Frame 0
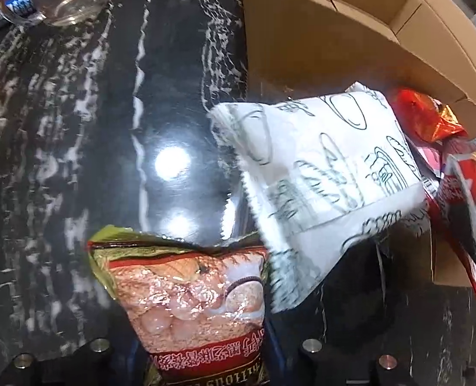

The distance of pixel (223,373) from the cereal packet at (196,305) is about 2.7 cm.
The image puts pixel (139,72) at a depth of 16.8 cm.
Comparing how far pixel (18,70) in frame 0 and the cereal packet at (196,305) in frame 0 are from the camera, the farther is pixel (18,70) in frame 0.
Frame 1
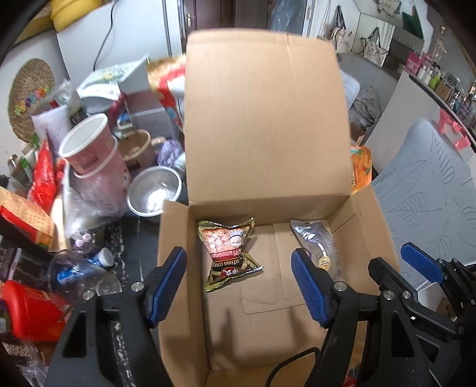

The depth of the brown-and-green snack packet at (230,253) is 22.5 cm.
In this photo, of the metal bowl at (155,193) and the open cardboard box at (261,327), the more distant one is the metal bowl.
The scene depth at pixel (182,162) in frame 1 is 31.6 cm.
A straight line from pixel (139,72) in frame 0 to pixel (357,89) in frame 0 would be 14.3 cm long.
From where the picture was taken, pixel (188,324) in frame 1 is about 14.8 cm away.
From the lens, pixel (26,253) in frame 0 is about 11.3 cm away.
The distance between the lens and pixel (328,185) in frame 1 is 22.6 cm.
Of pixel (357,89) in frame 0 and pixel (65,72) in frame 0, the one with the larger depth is pixel (65,72) in frame 0.
